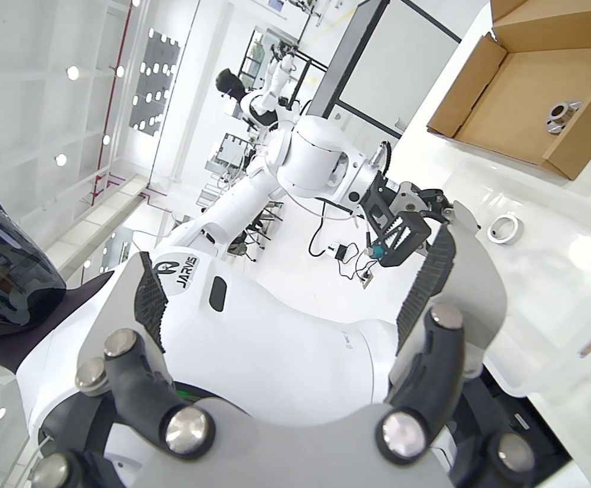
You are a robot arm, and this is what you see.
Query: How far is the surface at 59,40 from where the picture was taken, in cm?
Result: 405.6 cm
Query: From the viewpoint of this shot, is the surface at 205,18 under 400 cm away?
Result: No
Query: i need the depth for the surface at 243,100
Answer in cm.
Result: 197.8 cm
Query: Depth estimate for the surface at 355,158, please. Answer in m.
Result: 0.384 m
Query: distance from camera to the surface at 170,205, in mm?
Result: 6350 mm
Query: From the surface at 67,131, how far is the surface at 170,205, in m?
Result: 2.211 m
